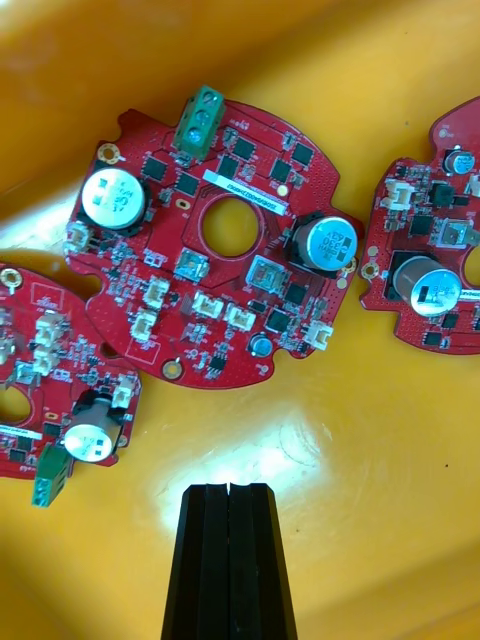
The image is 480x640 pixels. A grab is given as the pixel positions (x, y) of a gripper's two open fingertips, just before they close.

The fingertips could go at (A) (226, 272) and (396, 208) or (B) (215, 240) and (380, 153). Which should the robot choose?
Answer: A

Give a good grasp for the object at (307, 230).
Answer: [[315, 310], [322, 174]]

